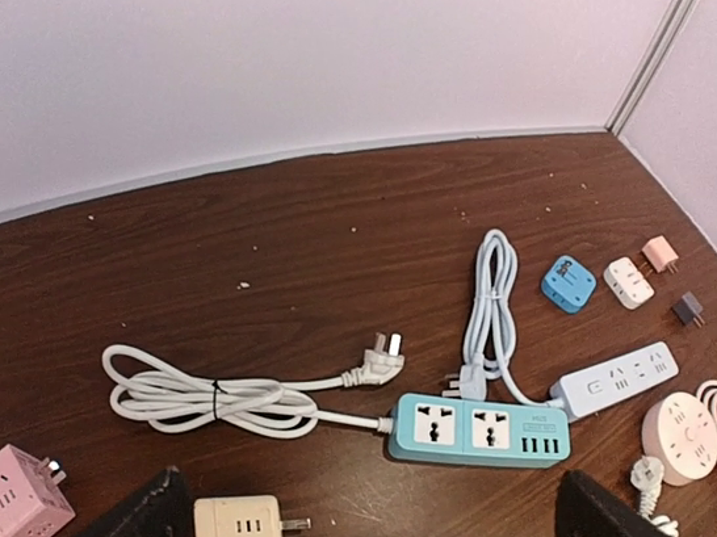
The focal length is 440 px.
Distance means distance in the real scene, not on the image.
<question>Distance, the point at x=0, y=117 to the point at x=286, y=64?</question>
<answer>0.341m</answer>
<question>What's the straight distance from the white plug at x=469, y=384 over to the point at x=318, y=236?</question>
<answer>0.227m</answer>
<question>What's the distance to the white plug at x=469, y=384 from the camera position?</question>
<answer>0.359m</answer>
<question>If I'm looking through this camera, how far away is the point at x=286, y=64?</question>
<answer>0.474m</answer>
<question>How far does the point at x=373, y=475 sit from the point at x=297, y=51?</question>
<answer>0.448m</answer>
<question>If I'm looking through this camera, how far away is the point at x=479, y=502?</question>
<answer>0.330m</answer>
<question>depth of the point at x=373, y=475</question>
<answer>0.335m</answer>
